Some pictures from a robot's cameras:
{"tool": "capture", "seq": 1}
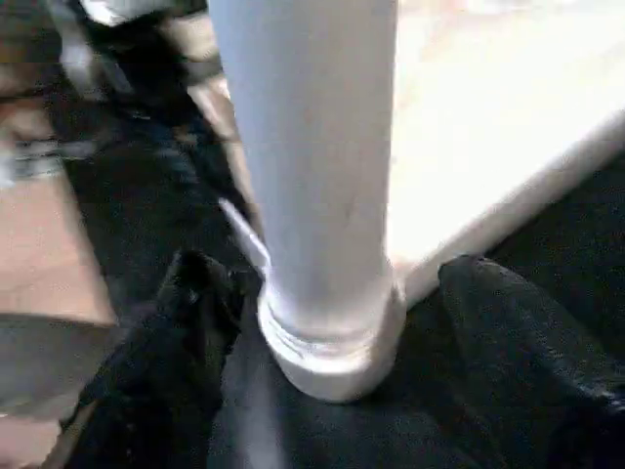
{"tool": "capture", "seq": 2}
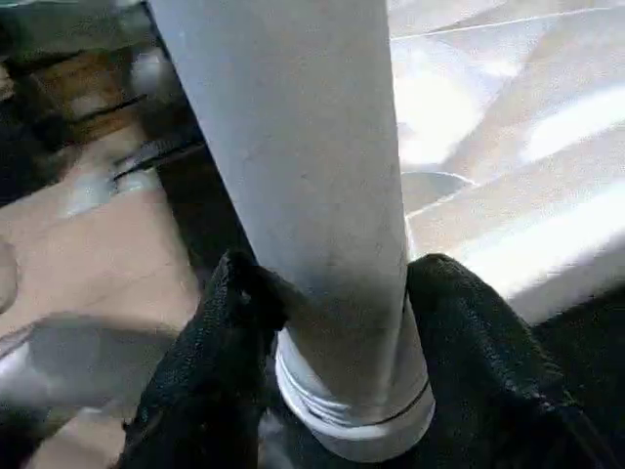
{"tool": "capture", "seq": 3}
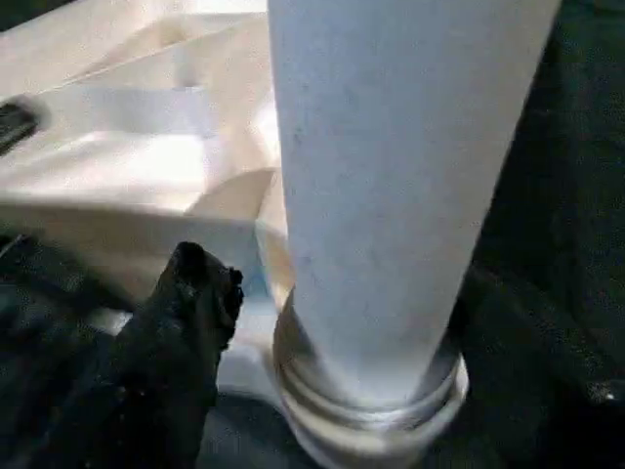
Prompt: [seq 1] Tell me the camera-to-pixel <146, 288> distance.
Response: Close to 21.8 cm.

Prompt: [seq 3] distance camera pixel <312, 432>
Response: Roughly 9.9 cm.

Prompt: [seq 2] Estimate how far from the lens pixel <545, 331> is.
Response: Its depth is about 17.2 cm.

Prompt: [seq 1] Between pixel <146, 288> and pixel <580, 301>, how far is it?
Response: Just about 23.2 cm.

